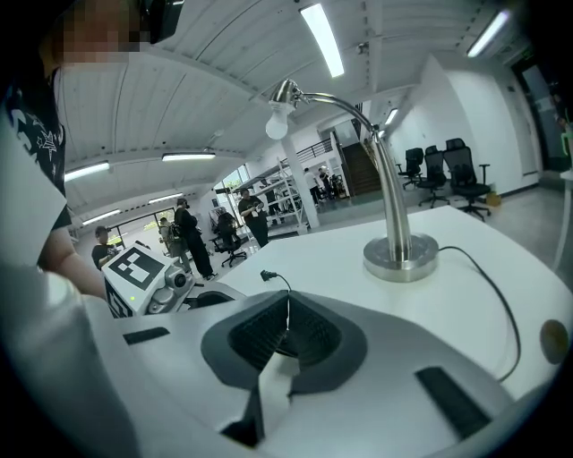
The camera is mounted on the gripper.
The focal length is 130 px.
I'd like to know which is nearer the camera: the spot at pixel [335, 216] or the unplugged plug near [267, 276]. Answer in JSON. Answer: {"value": "unplugged plug near [267, 276]"}
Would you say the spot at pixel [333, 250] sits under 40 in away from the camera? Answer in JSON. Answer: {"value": true}
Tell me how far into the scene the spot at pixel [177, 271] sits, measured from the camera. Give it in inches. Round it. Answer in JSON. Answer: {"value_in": 5}
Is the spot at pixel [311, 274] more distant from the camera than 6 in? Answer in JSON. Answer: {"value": true}
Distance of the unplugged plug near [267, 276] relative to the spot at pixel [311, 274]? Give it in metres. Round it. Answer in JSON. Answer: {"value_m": 0.11}
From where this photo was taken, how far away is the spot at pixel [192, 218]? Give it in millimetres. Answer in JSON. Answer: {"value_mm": 2155}
